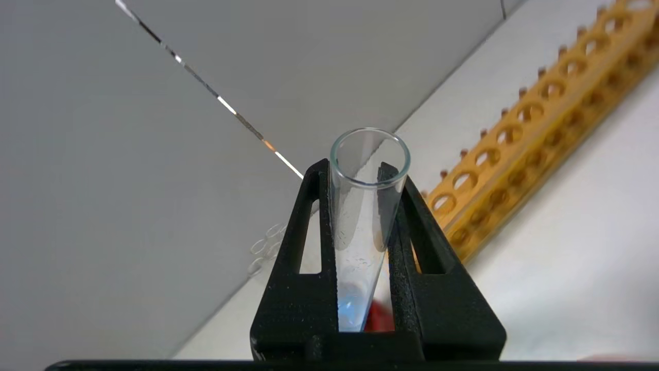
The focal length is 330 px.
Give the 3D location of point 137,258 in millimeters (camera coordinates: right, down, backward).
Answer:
(-232, 93, -406)

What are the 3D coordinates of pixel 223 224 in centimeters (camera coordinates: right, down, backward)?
(-13.6, 5.5, -44.2)

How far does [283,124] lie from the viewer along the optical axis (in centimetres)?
41.6

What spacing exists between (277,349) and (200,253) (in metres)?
0.414

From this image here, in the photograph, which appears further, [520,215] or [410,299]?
[520,215]

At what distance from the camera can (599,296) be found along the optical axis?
0.899 feet

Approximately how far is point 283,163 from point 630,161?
0.369 m

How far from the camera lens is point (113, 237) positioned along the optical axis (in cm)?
37.9

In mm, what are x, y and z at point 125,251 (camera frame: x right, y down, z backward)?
(-240, 82, -394)

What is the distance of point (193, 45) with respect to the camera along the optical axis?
330 millimetres

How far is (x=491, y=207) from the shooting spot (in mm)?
348

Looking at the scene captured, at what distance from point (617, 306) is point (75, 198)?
50.7 centimetres

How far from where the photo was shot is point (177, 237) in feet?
1.373

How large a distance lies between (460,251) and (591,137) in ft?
0.603

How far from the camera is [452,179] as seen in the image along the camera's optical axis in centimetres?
30.7

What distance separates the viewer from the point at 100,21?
11.35 inches

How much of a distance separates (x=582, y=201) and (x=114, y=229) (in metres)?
0.494

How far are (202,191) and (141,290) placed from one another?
16.0cm

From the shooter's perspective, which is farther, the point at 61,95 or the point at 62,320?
the point at 62,320

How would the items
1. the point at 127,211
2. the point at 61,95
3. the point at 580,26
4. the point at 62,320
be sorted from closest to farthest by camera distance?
the point at 61,95
the point at 127,211
the point at 62,320
the point at 580,26

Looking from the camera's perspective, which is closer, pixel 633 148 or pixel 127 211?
pixel 633 148

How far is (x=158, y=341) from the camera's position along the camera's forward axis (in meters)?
0.484

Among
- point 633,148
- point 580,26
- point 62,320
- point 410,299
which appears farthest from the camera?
point 580,26
